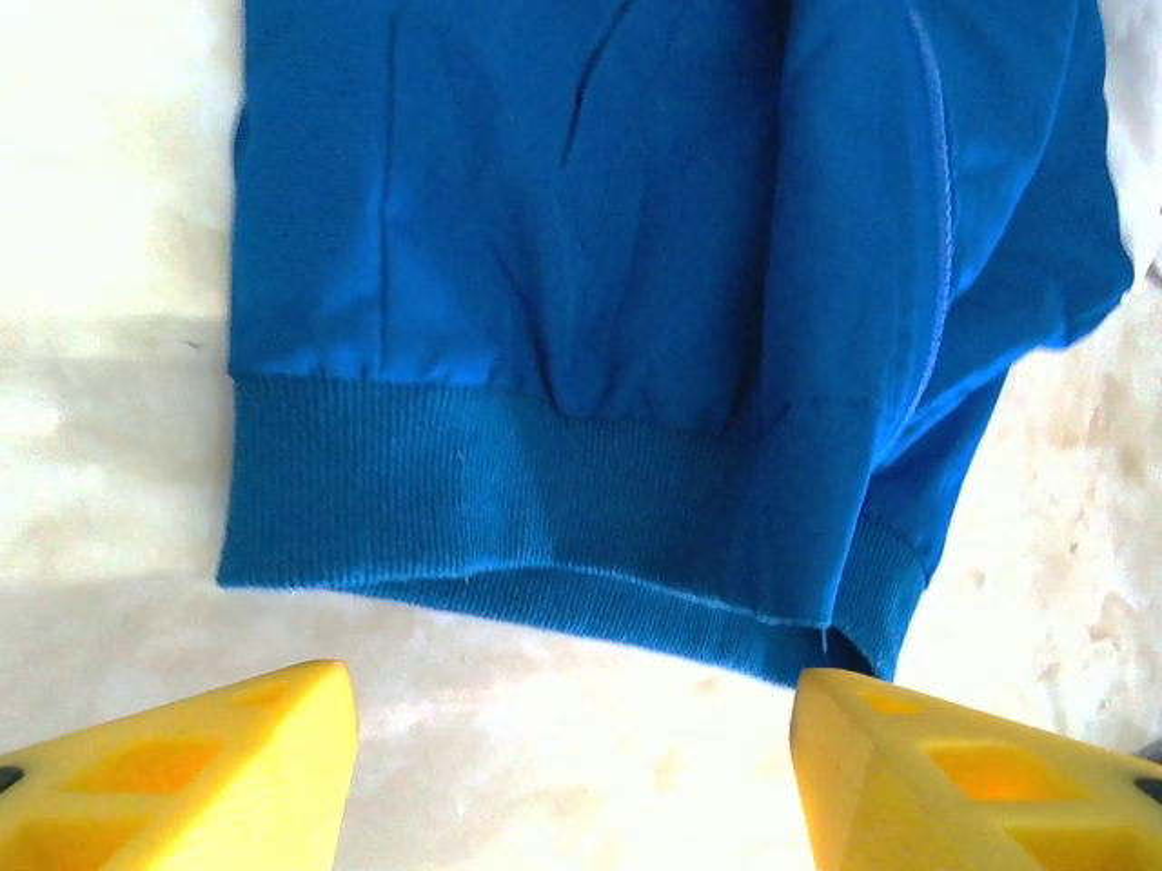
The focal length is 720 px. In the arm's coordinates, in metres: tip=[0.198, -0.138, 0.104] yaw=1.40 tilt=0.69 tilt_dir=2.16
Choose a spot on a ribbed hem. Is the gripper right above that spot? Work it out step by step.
Ribbed hem: pixel (478, 503)
Where the gripper would land: (380, 582)
Gap right in the image ~ 0.018 m
Gap up in the image ~ 0.019 m
Image right, in the arm's axes = (cos(yaw), sin(yaw)) = (cos(1.40), sin(1.40)) = (0.170, 0.985)
Image up, in the arm's axes = (-sin(yaw), cos(yaw)) = (-0.985, 0.170)
Move = gap right * image right + gap up * image up = 0.018 * (0.170, 0.985) + 0.019 * (-0.985, 0.170) = (-0.016, 0.021) m
Goal = tip + move = (0.198, -0.138) + (-0.016, 0.021) = (0.182, -0.117) m
Distance to move = sqrt((-0.016)**2 + 0.021**2) = 0.026 m
Lined up (within 0.02 m)? 0.026 >= 0.02, so no
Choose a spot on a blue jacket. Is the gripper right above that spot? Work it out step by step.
Blue jacket: pixel (640, 303)
Where the gripper would land: (380, 582)
Gap right in the image ~ 0.059 m
Gap up in the image ~ 0.069 m
Image right, in the arm's axes = (cos(yaw), sin(yaw)) = (cos(1.40), sin(1.40)) = (0.170, 0.985)
Image up, in the arm's axes = (-sin(yaw), cos(yaw)) = (-0.985, 0.170)
Move = gap right * image right + gap up * image up = 0.059 * (0.170, 0.985) + 0.069 * (-0.985, 0.170) = (-0.058, 0.070) m
Goal = tip + move = (0.198, -0.138) + (-0.058, 0.070) = (0.140, -0.068) m
Distance to move = sqrt((-0.058)**2 + 0.070**2) = 0.091 m
Lined up (within 0.02 m)? 0.091 >= 0.02, so no
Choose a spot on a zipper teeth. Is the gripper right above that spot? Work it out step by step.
Zipper teeth: pixel (934, 80)
Where the gripper would land: (380, 582)
Gap right in the image ~ 0.115 m
Gap up in the image ~ 0.122 m
Image right, in the arm's axes = (cos(yaw), sin(yaw)) = (cos(1.40), sin(1.40)) = (0.170, 0.985)
Image up, in the arm's axes = (-sin(yaw), cos(yaw)) = (-0.985, 0.170)
Move = gap right * image right + gap up * image up = 0.115 * (0.170, 0.985) + 0.122 * (-0.985, 0.170) = (-0.101, 0.134) m
Goal = tip + move = (0.198, -0.138) + (-0.101, 0.134) = (0.097, -0.004) m
Distance to move = sqrt((-0.101)**2 + 0.134**2) = 0.168 m
Lined up (within 0.02 m)? 0.168 >= 0.02, so no
